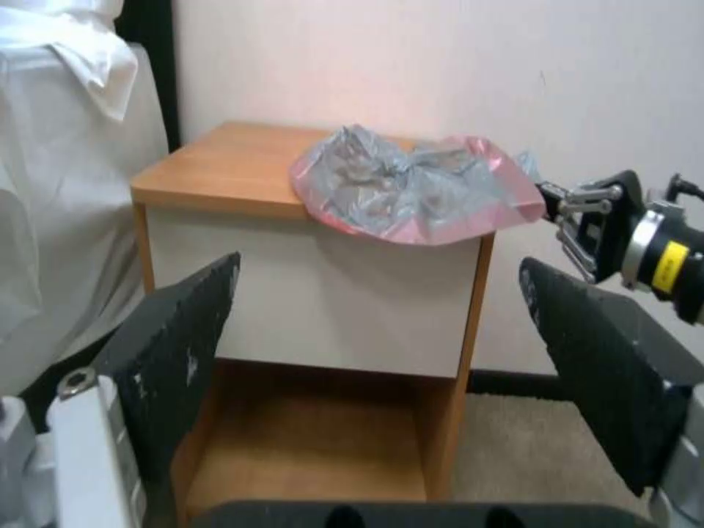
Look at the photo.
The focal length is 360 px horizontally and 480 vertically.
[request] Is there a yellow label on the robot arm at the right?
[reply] Yes, there is a yellow label on the black arm.
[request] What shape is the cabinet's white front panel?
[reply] Rectangular
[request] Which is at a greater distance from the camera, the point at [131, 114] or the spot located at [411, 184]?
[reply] point at [131, 114]
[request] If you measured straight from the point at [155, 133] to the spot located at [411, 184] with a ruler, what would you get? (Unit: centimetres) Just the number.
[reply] 42.0
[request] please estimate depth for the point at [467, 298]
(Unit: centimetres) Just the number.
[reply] 40.1
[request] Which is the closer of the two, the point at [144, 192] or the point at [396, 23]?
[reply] point at [144, 192]
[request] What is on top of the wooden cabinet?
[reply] A crumpled grey and pink plastic sheet or bag is on top of the cabinet.
